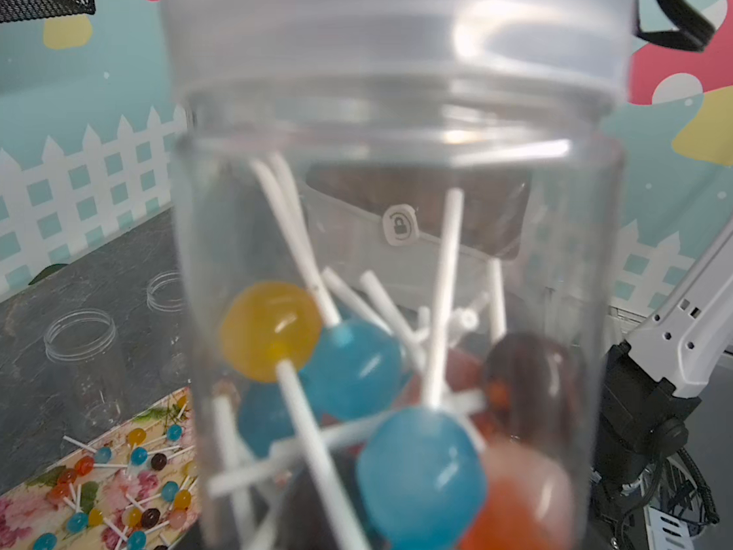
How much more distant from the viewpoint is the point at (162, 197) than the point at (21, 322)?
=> Roughly 293 mm farther from the camera.
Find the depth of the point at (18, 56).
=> The depth is 558 mm.
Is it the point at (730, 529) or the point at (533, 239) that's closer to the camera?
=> That's the point at (533, 239).
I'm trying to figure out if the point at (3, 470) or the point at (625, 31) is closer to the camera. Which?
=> The point at (625, 31), it seems.
